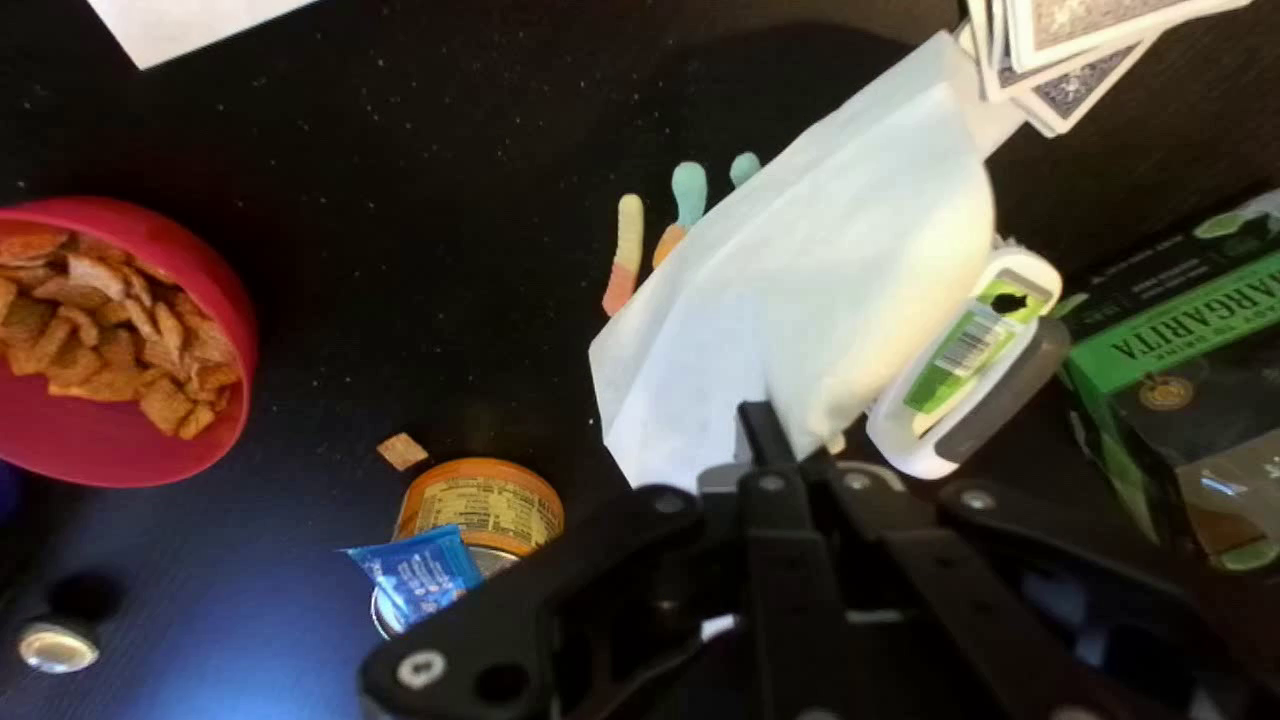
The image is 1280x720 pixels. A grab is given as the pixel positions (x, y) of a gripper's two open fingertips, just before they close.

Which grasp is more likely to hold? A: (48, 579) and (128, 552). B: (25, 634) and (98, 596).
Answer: B

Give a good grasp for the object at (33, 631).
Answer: [[27, 592], [114, 649]]

